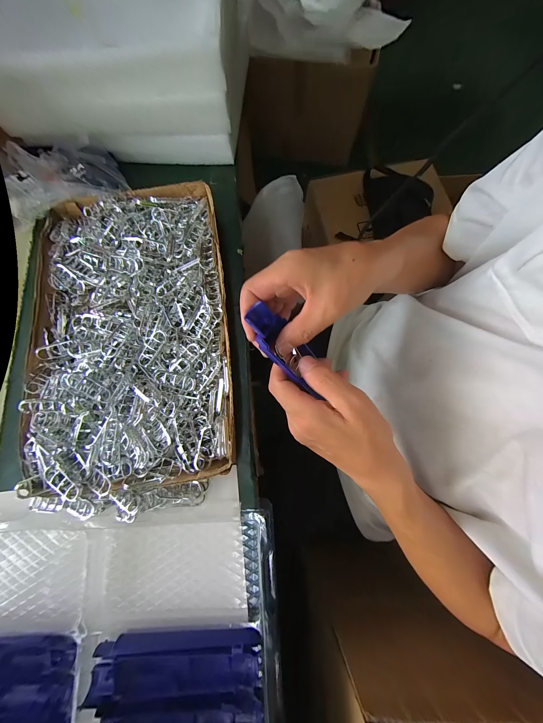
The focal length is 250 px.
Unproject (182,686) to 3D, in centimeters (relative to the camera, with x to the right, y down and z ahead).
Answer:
(-9.2, 33.6, 26.1)

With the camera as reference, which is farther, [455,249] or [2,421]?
[2,421]

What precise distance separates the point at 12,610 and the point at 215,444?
29.9 centimetres

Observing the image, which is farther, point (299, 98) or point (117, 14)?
point (299, 98)

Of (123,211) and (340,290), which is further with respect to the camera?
(123,211)

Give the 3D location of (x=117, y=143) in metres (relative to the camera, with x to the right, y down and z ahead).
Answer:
(-0.257, -0.363, 0.420)

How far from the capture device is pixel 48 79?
34.7 cm

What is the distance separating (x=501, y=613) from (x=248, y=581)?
0.254m

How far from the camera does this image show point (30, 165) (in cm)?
40.2

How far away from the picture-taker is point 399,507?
24.0 centimetres

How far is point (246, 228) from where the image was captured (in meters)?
0.815

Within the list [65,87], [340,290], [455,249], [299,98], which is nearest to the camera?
[340,290]

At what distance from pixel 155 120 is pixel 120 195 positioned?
12.7 centimetres

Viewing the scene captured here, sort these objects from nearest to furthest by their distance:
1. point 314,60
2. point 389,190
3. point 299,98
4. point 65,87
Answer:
point 65,87 < point 389,190 < point 314,60 < point 299,98

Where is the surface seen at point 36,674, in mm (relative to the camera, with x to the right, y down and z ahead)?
(-256, 342, 275)

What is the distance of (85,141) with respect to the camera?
413 mm

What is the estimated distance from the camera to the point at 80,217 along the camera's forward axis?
409 millimetres

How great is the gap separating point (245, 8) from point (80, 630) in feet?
5.188

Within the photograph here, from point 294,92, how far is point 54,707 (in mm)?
1750

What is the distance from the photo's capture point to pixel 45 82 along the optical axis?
1.147 ft

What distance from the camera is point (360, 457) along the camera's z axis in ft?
0.735

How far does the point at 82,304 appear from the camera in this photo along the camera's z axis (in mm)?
381

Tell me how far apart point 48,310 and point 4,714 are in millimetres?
460
